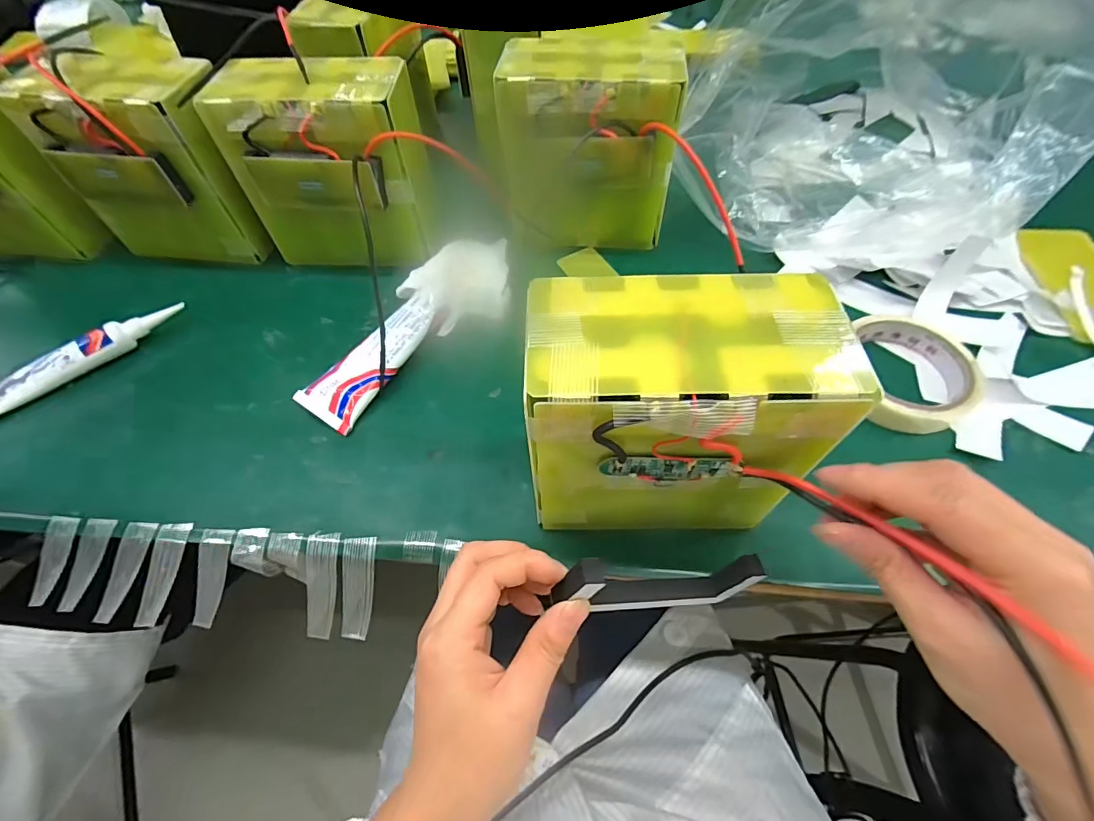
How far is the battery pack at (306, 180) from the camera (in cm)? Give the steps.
Endpoints: (206, 129), (426, 129)
Real size ≈ 18.7 cm
Size in the image = 426 − 206 = 220 px
Focal length ≈ 470 px
Depth = focal length × real size / size in the image = 470 × 18.7 / 220 = 40.0 cm
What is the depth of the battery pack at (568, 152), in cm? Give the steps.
Endpoints: (593, 35), (593, 248)
Real size ≈ 18.3 cm
Size in the image = 248 − 35 = 213 px
Depth = focal length × real size / size in the image = 470 × 18.3 / 213 = 40.4 cm
